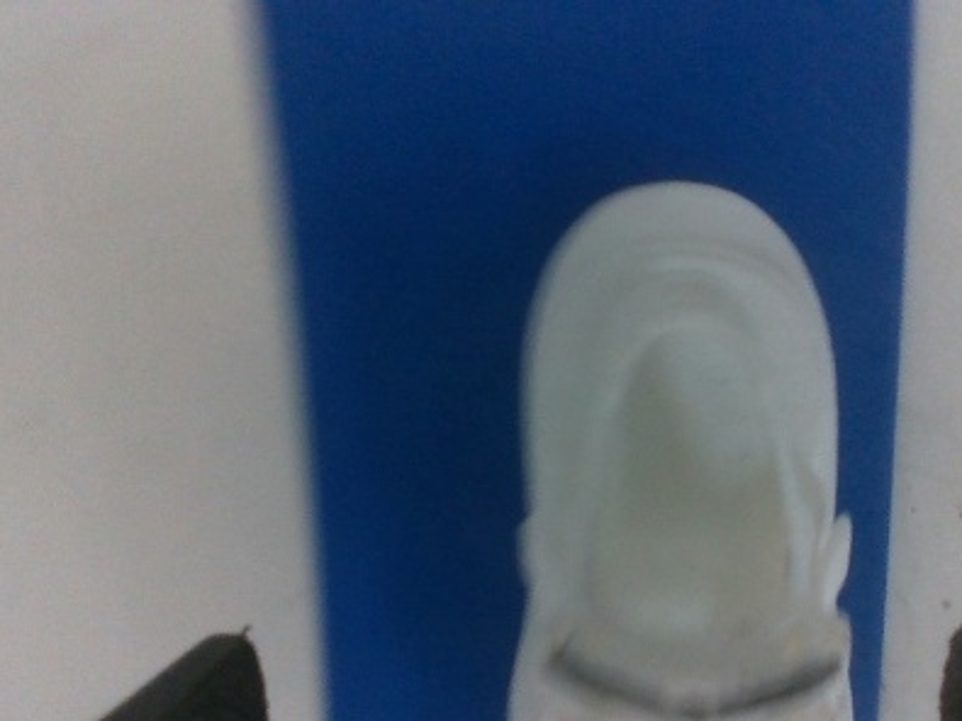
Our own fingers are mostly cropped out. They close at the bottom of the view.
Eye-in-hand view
L/R of the shoe at <688, 464> w.r.t. gripper = Right.
the shoe at <688, 464> approach depth from the fingertips = 5.3 centimeters.
the shoe at <688, 464> vertical misalignment, end effector frame = Up 0.6 centimeters.
